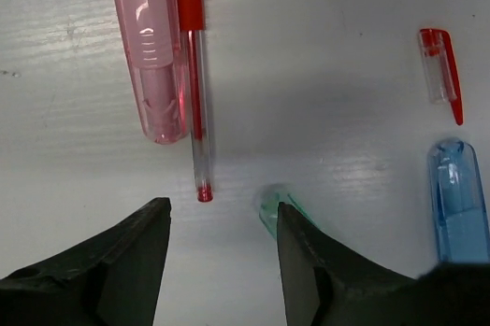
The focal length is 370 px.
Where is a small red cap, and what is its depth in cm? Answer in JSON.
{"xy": [441, 70], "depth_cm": 17.3}
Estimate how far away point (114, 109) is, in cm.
18.0
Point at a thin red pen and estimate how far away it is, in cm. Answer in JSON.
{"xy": [194, 80], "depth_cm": 17.2}
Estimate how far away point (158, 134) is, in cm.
17.7
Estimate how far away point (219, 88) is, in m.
0.176
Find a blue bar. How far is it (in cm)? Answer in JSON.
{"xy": [458, 202], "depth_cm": 18.6}
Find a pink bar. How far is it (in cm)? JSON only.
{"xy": [149, 42], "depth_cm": 15.9}
